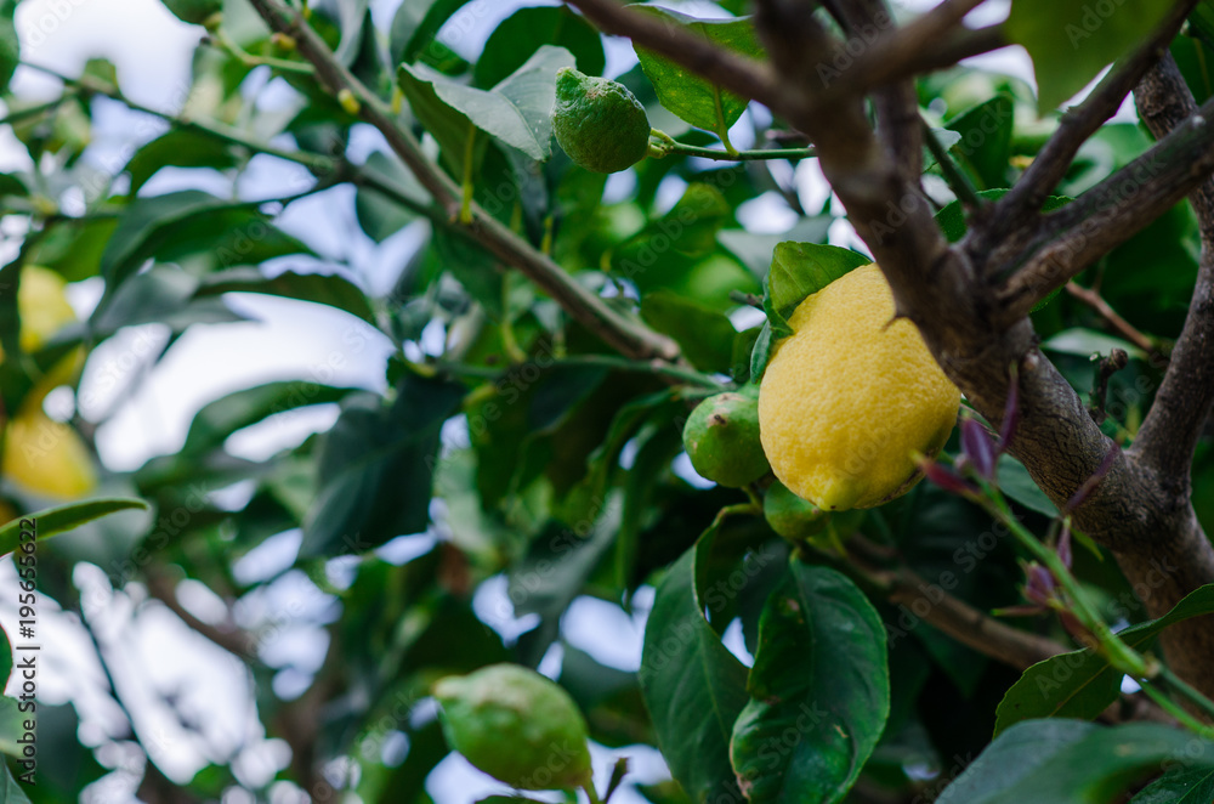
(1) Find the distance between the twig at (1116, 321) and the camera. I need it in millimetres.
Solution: 455mm
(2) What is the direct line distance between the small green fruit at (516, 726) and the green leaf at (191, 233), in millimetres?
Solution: 271mm
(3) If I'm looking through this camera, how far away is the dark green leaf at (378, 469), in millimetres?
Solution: 494mm
